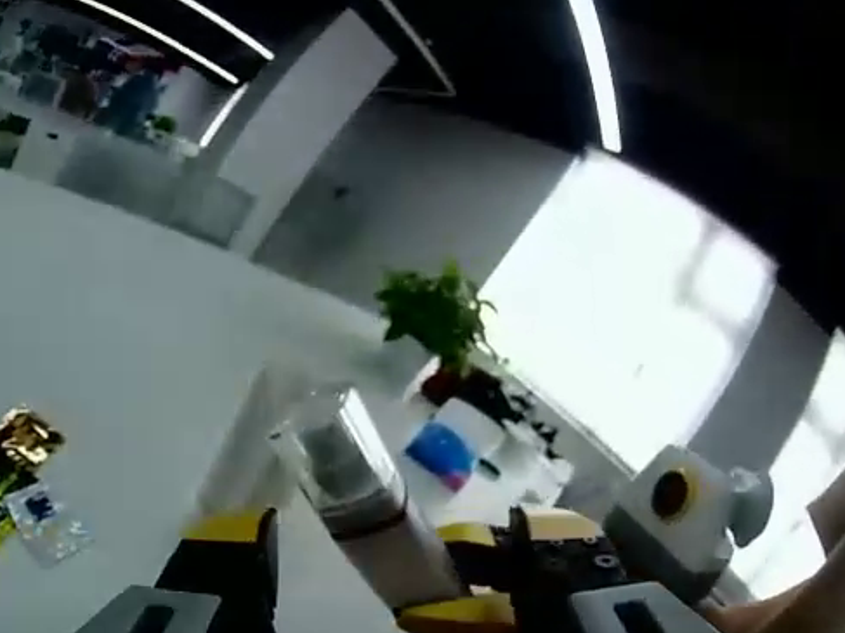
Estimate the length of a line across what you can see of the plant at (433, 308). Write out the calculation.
Actual span ≈ 33.1 cm
Opposite edges: (385, 282), (484, 336)
Apparent span = sqrt((484 - 385)^2 + (336 - 282)^2) = 113 px
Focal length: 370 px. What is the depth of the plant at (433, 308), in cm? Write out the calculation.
Distance from the camera = focal length * actual span / apparent span = 370 * 33.1 / 113 = 108.4 cm
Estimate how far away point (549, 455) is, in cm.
141.3
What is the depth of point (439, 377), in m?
1.11
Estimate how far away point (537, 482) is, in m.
1.01
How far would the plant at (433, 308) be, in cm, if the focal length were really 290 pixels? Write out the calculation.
Distance from the camera = focal length * actual span / apparent span = 290 * 33.1 / 113 = 84.9 cm
